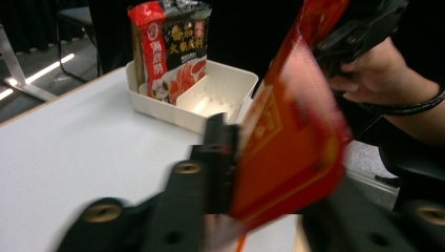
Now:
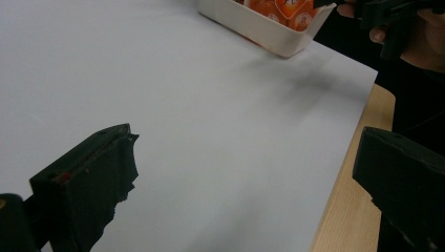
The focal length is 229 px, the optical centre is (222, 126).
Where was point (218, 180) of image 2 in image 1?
out of view
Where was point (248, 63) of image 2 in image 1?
hidden
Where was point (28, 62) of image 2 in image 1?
out of view
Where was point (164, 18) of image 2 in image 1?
[102, 136]
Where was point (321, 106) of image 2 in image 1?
hidden
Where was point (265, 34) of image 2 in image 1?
[202, 126]
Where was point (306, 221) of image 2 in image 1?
out of view
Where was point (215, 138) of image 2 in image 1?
out of view
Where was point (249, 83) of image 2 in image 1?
hidden
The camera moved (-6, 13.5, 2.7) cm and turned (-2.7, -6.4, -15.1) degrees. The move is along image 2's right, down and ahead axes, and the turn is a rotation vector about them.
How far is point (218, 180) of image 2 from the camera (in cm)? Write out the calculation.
Match in image 1: out of view, so can't triangulate
Depth: about 18.6 cm
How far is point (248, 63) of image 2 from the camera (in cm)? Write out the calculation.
Match in image 1: hidden, so can't triangulate
Depth: about 35.2 cm
